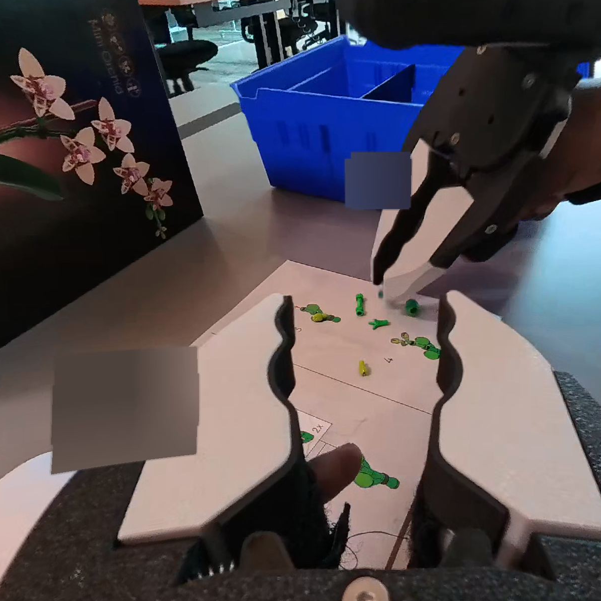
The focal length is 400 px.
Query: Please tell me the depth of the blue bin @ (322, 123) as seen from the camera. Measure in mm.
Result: about 363mm
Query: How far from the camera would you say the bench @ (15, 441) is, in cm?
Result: about 23.8cm
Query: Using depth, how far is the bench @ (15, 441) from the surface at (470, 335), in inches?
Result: about 9.6in
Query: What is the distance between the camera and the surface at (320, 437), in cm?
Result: about 20.4cm
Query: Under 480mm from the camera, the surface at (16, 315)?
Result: yes
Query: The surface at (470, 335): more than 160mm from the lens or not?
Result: no
